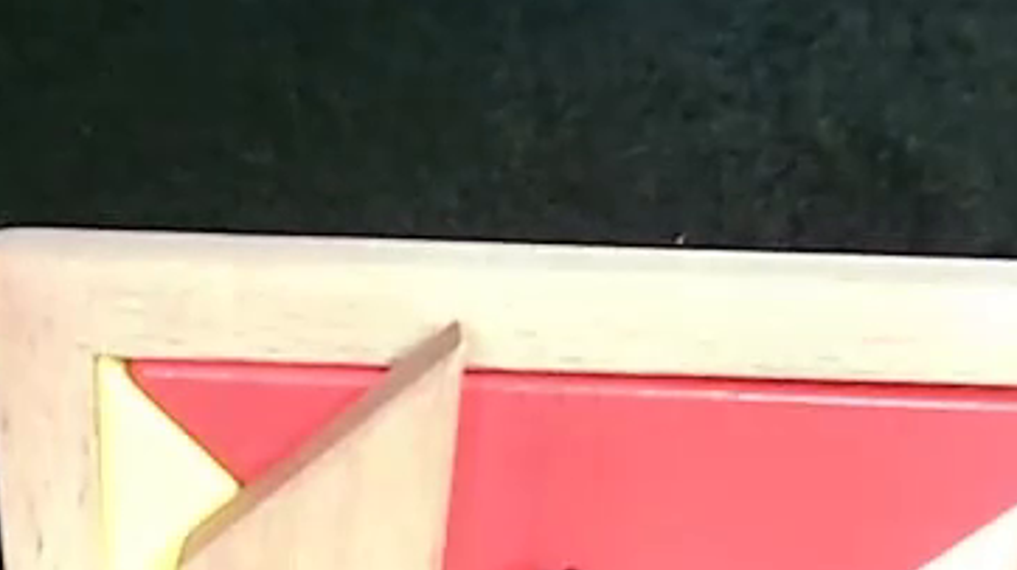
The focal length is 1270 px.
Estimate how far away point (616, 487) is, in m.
0.127
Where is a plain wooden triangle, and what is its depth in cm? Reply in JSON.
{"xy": [341, 551], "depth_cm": 12.4}
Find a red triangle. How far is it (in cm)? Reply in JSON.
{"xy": [790, 495], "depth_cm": 12.7}
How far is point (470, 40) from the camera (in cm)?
11.4
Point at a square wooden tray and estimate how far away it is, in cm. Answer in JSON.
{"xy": [591, 285], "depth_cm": 11.8}
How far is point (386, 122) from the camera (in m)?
0.117
